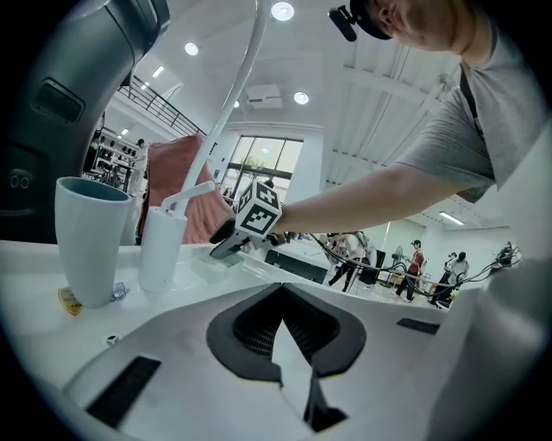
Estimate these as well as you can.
sensor-to-pixel (167,153) distance ... 46 centimeters.
sensor-to-pixel (299,195) distance ... 462 centimeters.
sensor-to-pixel (291,221) distance ... 29 centimeters.
sensor-to-pixel (170,195) distance ... 56 centimeters.
sensor-to-pixel (163,251) distance ... 14 centimeters.
sensor-to-pixel (233,328) distance ... 5 centimeters.
